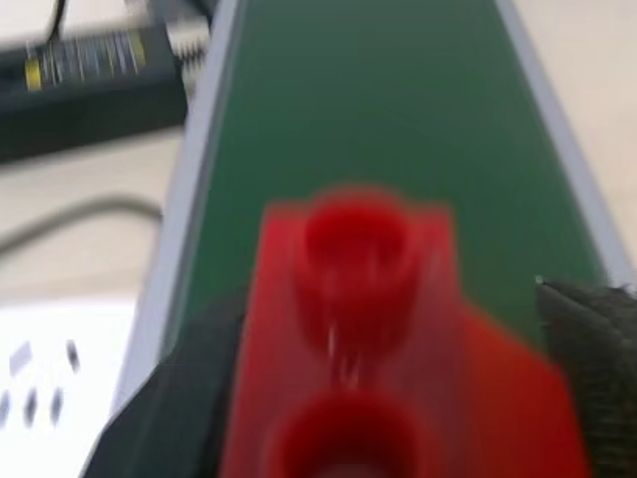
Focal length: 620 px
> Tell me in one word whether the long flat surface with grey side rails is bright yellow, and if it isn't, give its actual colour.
Green
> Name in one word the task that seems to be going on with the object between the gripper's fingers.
Grasping
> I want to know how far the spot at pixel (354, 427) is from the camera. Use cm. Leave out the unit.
6.1
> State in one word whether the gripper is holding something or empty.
Holding
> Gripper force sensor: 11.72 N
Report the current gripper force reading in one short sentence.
The gripper force reading is 11.72 N.
